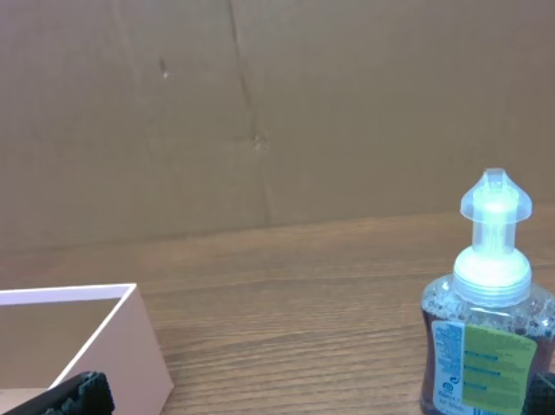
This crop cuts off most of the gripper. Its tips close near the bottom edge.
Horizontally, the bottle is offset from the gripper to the right.
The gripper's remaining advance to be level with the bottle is 13.0cm.
